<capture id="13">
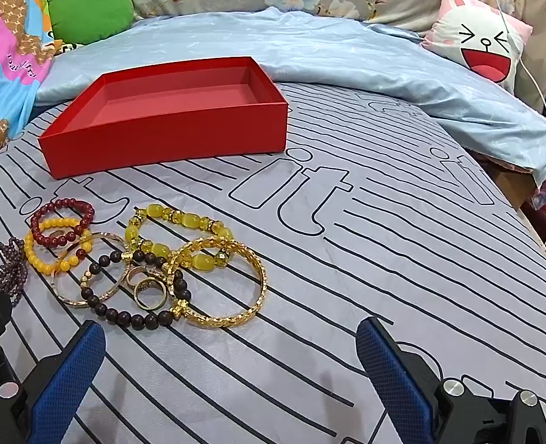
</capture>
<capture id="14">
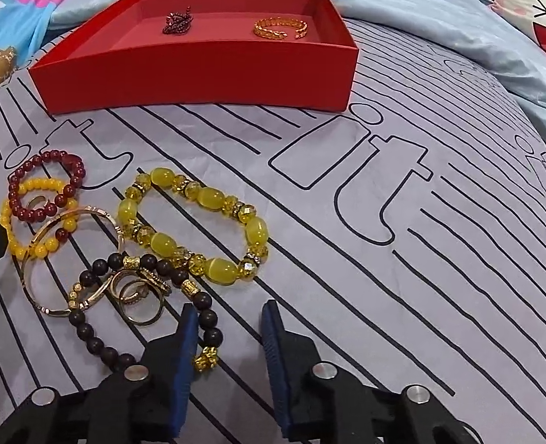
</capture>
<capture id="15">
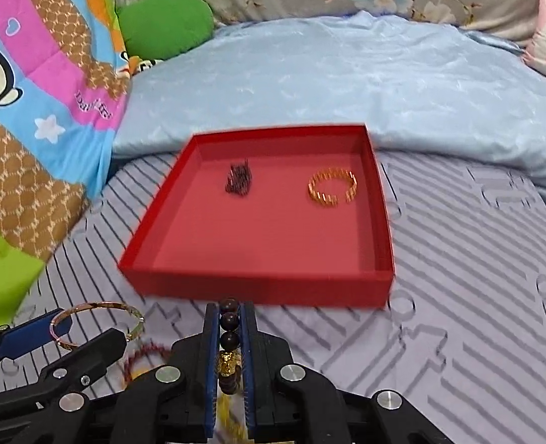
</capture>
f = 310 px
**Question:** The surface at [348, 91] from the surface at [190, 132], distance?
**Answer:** 27.0 centimeters

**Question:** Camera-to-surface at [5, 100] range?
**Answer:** 36.5 centimeters

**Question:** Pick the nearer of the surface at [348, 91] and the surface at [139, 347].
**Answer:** the surface at [139, 347]

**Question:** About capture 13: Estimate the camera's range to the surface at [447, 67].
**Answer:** 71.6 centimeters

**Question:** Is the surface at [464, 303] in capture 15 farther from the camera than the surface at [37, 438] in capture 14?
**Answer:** yes

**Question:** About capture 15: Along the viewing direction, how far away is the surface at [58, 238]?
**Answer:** 38.2 centimeters

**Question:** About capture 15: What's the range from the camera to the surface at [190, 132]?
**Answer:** 44.9 centimeters

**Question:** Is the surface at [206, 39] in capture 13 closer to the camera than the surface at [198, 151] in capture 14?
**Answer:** no

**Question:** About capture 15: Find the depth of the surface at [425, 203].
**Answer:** 33.0 centimeters

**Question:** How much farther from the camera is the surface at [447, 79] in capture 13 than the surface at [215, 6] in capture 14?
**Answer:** 24.3 centimeters

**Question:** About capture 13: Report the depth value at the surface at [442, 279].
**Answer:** 19.1 centimeters

